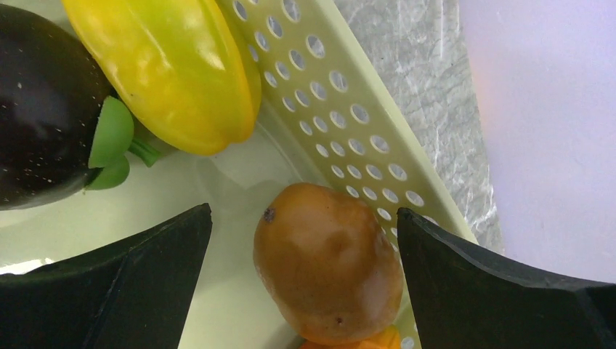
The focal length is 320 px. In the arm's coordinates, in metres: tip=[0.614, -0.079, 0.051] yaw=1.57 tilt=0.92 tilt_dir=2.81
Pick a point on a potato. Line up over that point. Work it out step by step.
Potato: pixel (327, 267)
Going straight down, the gripper lands at: (301, 212)
Gap right in the picture ≈ 0.005 m
Gap up in the picture ≈ -0.021 m
Picture right, in the arm's axes = (cos(yaw), sin(yaw)) = (cos(1.57), sin(1.57)) = (0.001, 1.000)
Picture up, in the arm's axes = (-sin(yaw), cos(yaw)) = (-1.000, 0.001)
Move = gap right · picture right + gap up · picture up = 0.005 · (0.001, 1.000) + (-0.021) · (-1.000, 0.001) = (0.021, 0.005) m
New position = tip + move = (0.614, -0.079) + (0.021, 0.005) = (0.635, -0.074) m
Length of the move = √(0.021² + 0.005²) = 0.022 m
Lined up already (within 0.02 m)? 0.022 ≥ 0.02, so no
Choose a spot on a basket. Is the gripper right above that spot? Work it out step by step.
Basket: pixel (334, 139)
Going straight down, the gripper lands at: (301, 212)
Gap right in the picture ≈ 0.016 m
Gap up in the picture ≈ 0.035 m
Picture right, in the arm's axes = (cos(yaw), sin(yaw)) = (cos(1.57), sin(1.57)) = (0.001, 1.000)
Picture up, in the arm's axes = (-sin(yaw), cos(yaw)) = (-1.000, 0.001)
Move = gap right · picture right + gap up · picture up = 0.016 · (0.001, 1.000) + 0.035 · (-1.000, 0.001) = (-0.035, 0.016) m
New position = tip + move = (0.614, -0.079) + (-0.035, 0.016) = (0.579, -0.063) m
Length of the move = √((-0.035)² + 0.016²) = 0.038 m
Lined up (within 0.02 m)? 0.038 ≥ 0.02, so no
